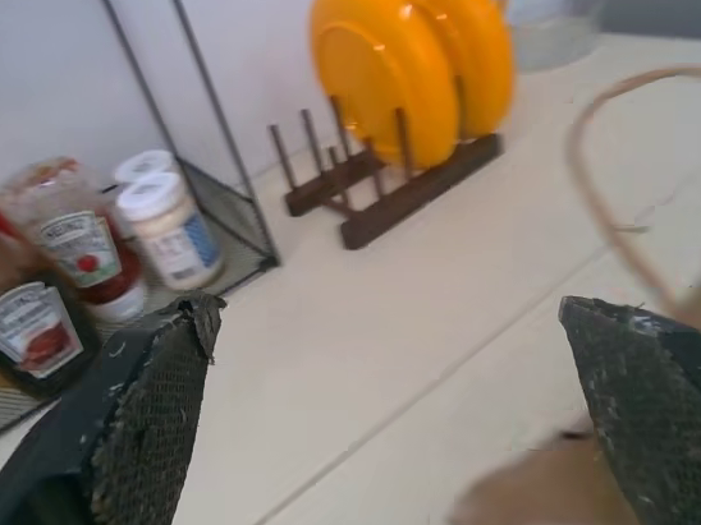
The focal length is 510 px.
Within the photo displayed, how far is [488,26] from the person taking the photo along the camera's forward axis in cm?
43.3

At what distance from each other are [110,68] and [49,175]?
0.493ft

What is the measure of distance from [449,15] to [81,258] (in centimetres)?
37.6

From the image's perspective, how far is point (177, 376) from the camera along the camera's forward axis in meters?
0.081

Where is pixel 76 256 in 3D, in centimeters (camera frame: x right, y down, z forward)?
(-22.5, -0.5, 41.1)

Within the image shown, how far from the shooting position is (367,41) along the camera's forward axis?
0.420 meters

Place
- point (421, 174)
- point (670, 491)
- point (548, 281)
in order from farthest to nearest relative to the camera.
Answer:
1. point (421, 174)
2. point (548, 281)
3. point (670, 491)

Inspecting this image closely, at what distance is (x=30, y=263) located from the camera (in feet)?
1.194

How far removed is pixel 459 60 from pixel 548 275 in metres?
0.220

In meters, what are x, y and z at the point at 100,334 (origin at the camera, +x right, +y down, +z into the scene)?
(-0.213, 0.061, 0.428)

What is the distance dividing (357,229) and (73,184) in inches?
9.15

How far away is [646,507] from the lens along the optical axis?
0.076 metres

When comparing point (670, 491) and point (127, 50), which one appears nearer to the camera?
point (670, 491)

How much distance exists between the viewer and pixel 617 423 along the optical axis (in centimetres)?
8.3

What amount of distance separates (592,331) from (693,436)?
0.028 meters

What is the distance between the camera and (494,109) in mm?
474

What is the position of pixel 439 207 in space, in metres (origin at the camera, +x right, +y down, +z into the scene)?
(0.080, -0.050, 0.459)

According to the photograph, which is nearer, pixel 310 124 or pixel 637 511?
pixel 637 511

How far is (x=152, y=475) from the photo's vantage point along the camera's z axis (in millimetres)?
70

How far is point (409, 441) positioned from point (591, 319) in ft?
0.710

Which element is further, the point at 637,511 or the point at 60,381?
the point at 60,381

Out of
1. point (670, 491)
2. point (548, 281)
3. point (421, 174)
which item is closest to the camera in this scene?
point (670, 491)

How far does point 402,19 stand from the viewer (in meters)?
0.398
